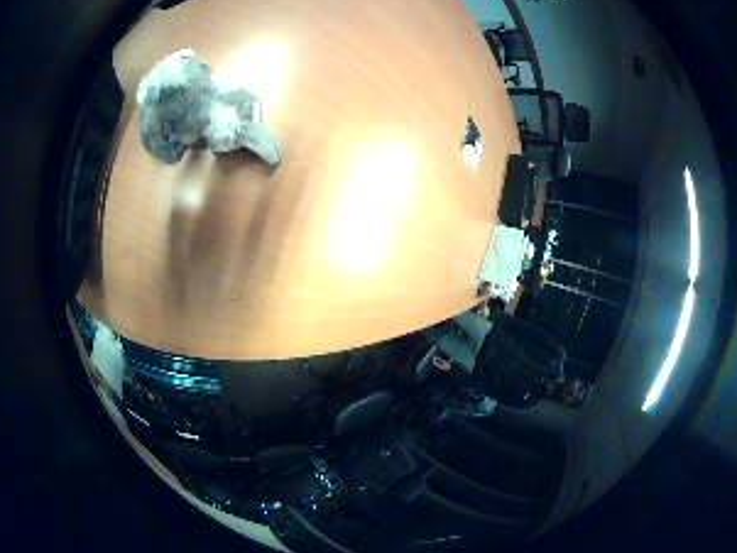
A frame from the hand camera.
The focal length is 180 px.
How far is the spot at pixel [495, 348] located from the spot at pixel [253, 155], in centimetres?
approx 139.6cm
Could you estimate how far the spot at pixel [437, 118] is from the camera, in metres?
I'd say 0.331m.
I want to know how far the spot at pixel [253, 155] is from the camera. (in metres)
Depth: 0.185m.
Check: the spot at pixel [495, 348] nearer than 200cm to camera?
Yes.
